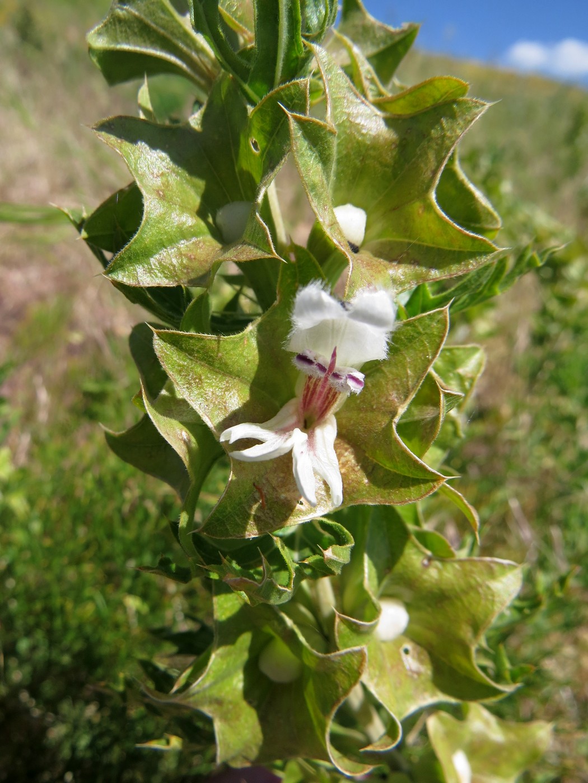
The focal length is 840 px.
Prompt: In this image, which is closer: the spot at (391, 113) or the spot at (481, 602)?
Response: the spot at (391, 113)

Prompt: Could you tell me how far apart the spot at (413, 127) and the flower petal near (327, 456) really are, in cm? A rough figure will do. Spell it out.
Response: five centimetres

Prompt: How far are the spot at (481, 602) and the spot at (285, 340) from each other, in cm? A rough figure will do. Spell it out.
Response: seven centimetres

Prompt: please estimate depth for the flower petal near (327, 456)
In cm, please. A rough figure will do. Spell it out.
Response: twelve centimetres

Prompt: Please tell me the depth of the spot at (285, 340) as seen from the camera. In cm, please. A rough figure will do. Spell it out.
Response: twelve centimetres

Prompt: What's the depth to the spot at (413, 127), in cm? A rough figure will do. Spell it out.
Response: thirteen centimetres

